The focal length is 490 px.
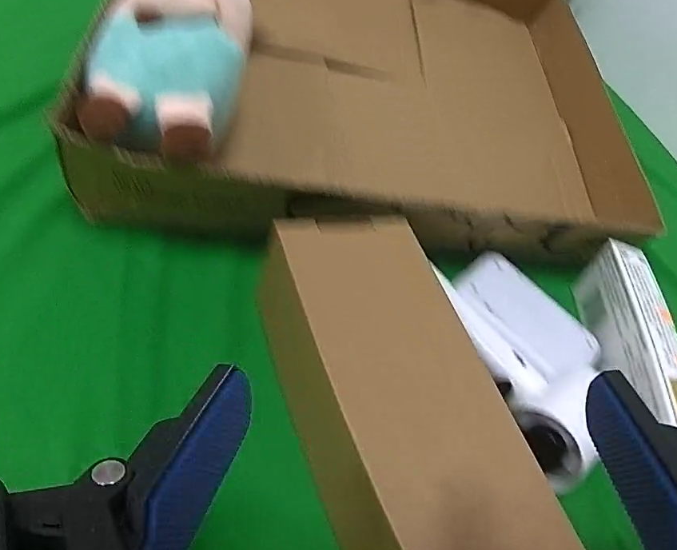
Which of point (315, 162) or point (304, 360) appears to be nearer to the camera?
point (304, 360)

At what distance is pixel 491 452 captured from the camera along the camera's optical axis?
19.3cm

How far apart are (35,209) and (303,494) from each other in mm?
229

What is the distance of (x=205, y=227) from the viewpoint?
0.29 meters

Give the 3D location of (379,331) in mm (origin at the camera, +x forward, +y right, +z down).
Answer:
(220, 18, 25)

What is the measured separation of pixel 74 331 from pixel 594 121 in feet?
1.54

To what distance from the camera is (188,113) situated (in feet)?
0.76

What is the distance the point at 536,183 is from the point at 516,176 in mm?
22

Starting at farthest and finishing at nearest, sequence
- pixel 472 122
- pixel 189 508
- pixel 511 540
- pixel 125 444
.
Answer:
1. pixel 472 122
2. pixel 125 444
3. pixel 511 540
4. pixel 189 508

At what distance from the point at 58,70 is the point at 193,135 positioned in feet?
0.81

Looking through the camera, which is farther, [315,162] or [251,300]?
[315,162]

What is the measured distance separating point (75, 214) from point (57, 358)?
0.317 ft

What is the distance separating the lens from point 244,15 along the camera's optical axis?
0.28 m

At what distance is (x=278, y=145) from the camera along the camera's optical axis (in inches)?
13.27

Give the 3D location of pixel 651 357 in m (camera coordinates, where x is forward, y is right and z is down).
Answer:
(0.261, 0.193, 0.056)

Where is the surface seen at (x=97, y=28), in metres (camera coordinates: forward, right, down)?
(0.245, -0.152, -0.142)

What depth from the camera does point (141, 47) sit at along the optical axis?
223 mm

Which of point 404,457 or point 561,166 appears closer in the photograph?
point 404,457

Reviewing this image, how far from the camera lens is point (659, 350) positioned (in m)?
0.26

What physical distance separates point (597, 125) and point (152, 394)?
44.1 centimetres

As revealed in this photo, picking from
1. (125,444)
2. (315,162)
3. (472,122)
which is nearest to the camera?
(125,444)

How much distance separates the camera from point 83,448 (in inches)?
7.88

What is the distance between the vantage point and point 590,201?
423 millimetres
